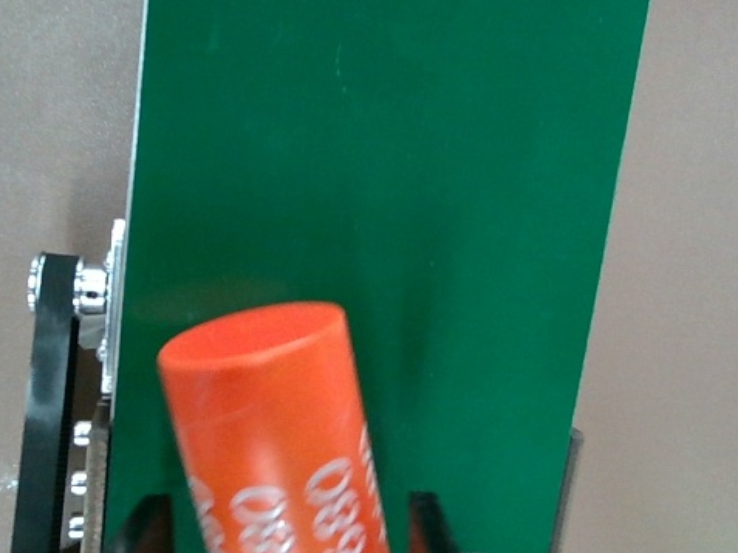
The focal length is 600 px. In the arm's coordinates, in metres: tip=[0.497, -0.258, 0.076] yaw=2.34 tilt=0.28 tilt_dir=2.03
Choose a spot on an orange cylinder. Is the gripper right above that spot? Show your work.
Orange cylinder: pixel (279, 480)
Going straight down, the gripper lands at: (292, 521)
Error right in the picture ~ -0.008 m
Error up in the picture ~ 0.028 m
Picture right, in the arm's axes = (cos(yaw), sin(yaw)) = (cos(2.34), sin(2.34)) = (-0.696, 0.718)
Picture up, in the arm's axes = (-sin(yaw), cos(yaw)) = (-0.718, -0.696)
Move = error right * picture right + error up * picture up = -0.008 * (-0.696, 0.718) + 0.028 * (-0.718, -0.696) = (-0.015, -0.025) m
Target = tip + move = (0.497, -0.258) + (-0.015, -0.025) = (0.482, -0.283) m
Length of the move = sqrt((-0.015)**2 + (-0.025)**2) = 0.029 m
Lined up (within 0.02 m)? 0.029 >= 0.02, so no
